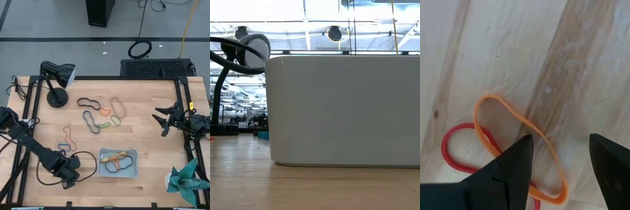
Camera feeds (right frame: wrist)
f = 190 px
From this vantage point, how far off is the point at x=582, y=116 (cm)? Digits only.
10.3

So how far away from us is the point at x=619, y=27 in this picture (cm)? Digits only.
9.2

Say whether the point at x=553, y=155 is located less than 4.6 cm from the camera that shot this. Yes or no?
No

